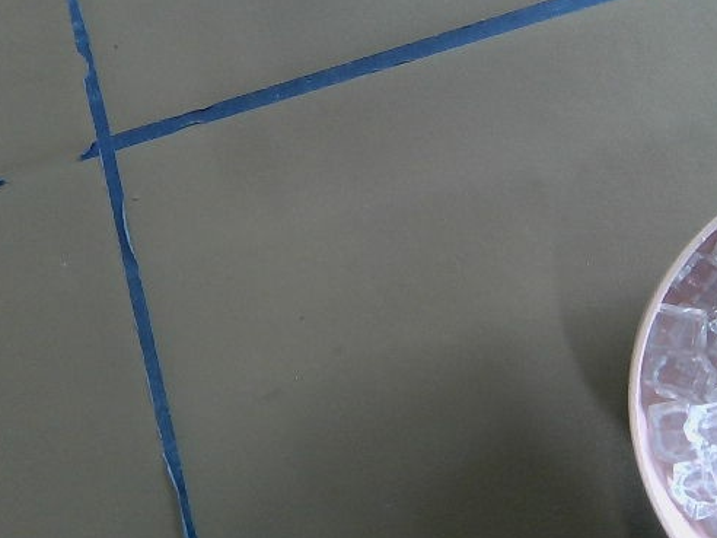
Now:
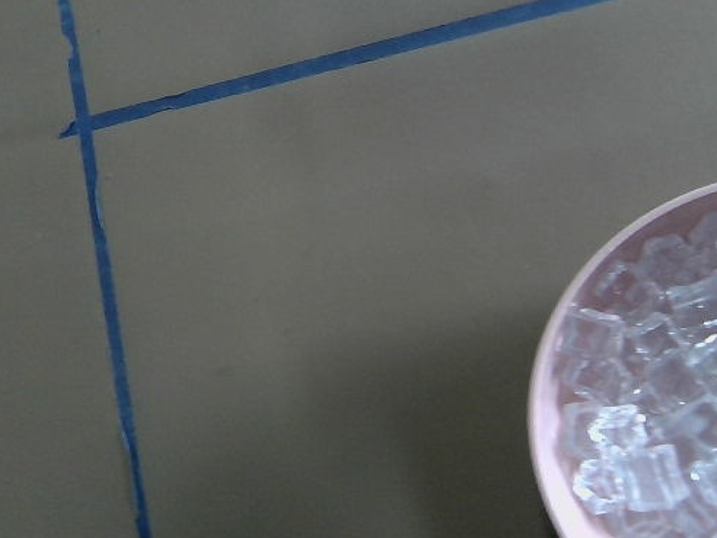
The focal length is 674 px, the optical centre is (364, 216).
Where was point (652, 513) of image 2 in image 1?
out of view
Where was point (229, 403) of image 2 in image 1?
[278, 429]
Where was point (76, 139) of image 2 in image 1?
[98, 160]
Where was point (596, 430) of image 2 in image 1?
[691, 431]
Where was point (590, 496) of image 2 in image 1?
[688, 500]
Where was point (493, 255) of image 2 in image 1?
[550, 256]
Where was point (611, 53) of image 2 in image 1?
[659, 40]
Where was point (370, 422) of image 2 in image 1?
[432, 439]
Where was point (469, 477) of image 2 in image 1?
[541, 490]
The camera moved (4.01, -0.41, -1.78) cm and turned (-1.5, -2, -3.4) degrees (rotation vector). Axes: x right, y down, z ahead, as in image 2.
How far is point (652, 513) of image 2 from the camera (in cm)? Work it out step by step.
Same point in image 1: out of view, so can't triangulate
Depth ≈ 30.8 cm
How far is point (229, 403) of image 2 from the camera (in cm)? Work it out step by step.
Same point in image 1: (278, 429)
Lens distortion: small
With the camera's turn undone = (278, 429) rotated by (1.5, 2, 3.4) degrees = (291, 404)
Disparity in x = 291 - 229 = 62 px
Pixels from centre = 291 - 364 = -73 px
Depth = (focal length × move right - pixels from centre × move ahead) / disparity = (674 × 4.01 - (-73) × (-1.78)) / 62 = (2702.74 - 129.94) / 62 = 2572.8 / 62 = 41.5 cm
